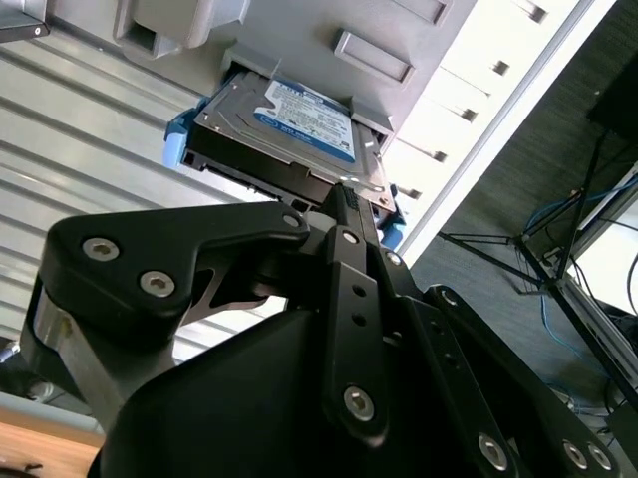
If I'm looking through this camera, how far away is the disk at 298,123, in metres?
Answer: about 0.218 metres
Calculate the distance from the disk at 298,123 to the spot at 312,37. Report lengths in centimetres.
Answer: about 10.2 centimetres
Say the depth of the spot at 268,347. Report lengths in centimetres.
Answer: about 7.7 centimetres
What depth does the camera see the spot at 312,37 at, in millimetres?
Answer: about 280 millimetres
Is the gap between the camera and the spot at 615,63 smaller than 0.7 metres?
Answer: no
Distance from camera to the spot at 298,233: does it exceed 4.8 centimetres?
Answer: yes
